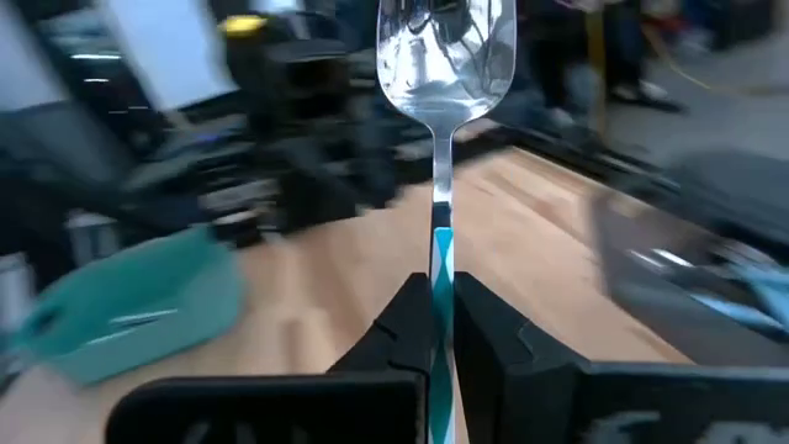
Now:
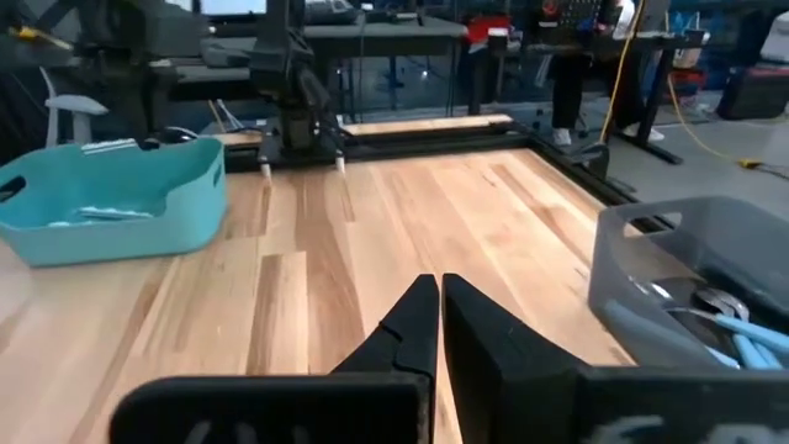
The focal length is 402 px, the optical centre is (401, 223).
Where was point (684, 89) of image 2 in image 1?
[668, 36]
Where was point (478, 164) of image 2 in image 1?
[472, 179]
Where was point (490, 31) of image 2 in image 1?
hidden
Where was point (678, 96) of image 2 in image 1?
[665, 45]
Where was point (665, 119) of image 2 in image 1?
[659, 71]
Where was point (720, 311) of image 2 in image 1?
[733, 262]
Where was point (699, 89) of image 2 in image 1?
[683, 32]
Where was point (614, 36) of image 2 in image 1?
[581, 9]
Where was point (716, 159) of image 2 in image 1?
[723, 96]
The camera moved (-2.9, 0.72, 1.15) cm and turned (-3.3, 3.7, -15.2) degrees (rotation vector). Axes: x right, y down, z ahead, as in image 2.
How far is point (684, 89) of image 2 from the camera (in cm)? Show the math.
Match in image 1: (668, 36)
Lens distortion: small
With the camera's turn undone = (668, 36) rotated by (3.3, -3.7, 15.2) degrees = (679, 89)
Parallax in x = 679 − 684 = -5 px, too small to triangulate
Depth by eye ≈ 369.6 cm
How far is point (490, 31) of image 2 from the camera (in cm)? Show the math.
Match in image 1: hidden, so can't triangulate
Depth by eye ≈ 222.4 cm
